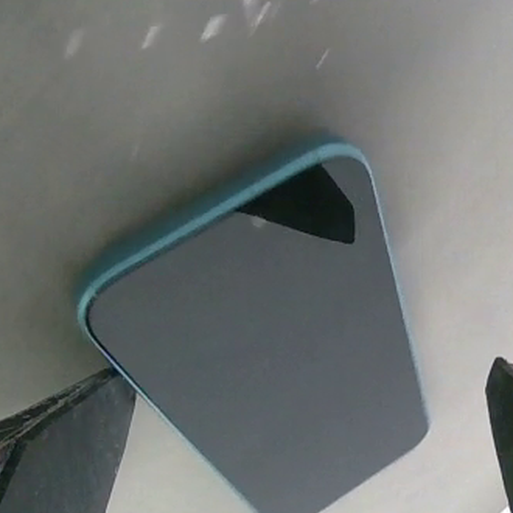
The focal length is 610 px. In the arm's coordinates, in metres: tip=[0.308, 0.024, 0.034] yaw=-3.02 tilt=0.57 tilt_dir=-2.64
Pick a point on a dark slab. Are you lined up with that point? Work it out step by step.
Dark slab: pixel (269, 359)
Spot straight below the gripper: (273, 334)
Gap right in the picture ≈ -0.001 m
Gap up in the picture ≈ -0.010 m
Picture right, in the arm's axes = (cos(yaw), sin(yaw)) = (cos(-3.02), sin(-3.02)) = (-0.993, -0.121)
Picture up, in the arm's axes = (-sin(yaw), cos(yaw)) = (0.121, -0.993)
Move = gap right × picture right + gap up × picture up = -0.001 × (-0.993, -0.121) + (-0.010) × (0.121, -0.993) = (0.000, 0.010) m
Target = tip + move = (0.308, 0.024) + (0.000, 0.010) = (0.308, 0.034) m
Distance to move = √(0.000² + 0.010²) = 0.010 m
Lined up (within 0.02 m)? 0.010 < 0.02, so yes
